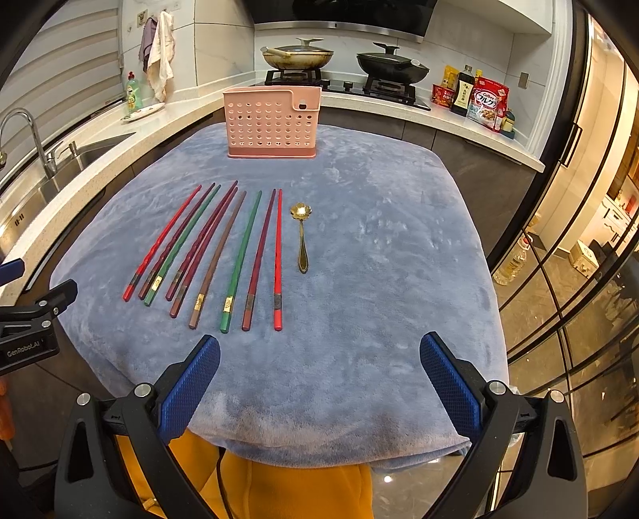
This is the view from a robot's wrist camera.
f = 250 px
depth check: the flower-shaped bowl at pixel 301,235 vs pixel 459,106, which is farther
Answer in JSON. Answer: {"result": "pixel 459,106"}
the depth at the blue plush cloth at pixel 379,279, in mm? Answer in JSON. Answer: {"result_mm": 284}
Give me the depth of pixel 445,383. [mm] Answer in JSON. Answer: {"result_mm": 81}
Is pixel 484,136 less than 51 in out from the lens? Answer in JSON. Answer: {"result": true}
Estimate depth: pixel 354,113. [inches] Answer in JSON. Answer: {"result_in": 29.6}
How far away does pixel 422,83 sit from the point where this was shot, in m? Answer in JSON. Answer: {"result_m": 0.998}
